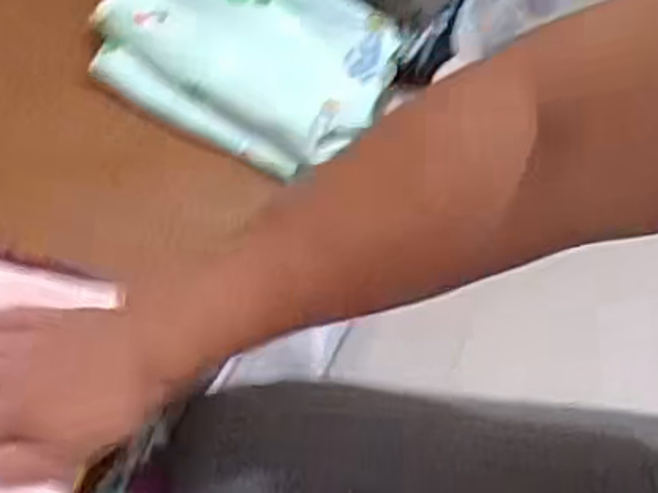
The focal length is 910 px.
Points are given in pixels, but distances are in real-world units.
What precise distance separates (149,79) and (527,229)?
1.345ft

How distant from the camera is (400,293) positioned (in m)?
0.40

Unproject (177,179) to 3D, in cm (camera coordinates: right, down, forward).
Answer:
(-11.7, -5.2, 69.1)

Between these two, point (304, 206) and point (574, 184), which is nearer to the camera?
point (574, 184)

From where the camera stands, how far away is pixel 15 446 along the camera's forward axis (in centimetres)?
45.6

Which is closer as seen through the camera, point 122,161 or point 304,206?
point 304,206

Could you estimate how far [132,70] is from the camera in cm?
69.4

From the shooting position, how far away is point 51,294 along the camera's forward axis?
51.8 centimetres

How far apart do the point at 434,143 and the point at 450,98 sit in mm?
19

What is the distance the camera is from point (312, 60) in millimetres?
706

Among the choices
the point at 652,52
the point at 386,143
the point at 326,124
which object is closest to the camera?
the point at 652,52

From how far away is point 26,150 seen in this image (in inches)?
31.93

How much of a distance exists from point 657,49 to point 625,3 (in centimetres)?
2.1

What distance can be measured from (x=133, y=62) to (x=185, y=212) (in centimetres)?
12.6

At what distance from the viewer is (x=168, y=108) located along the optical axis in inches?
27.32

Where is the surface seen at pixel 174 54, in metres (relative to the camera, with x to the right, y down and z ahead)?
(-0.121, -0.151, 0.698)

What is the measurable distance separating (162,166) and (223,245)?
12.08 inches

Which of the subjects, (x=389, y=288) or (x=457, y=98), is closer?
(x=457, y=98)

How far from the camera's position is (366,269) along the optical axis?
0.39 meters

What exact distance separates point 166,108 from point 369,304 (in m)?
0.35

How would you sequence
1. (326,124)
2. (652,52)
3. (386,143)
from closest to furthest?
(652,52) < (386,143) < (326,124)

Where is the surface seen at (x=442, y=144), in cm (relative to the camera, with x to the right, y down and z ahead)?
(4.4, -4.1, 36.2)

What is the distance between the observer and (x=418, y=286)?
397mm
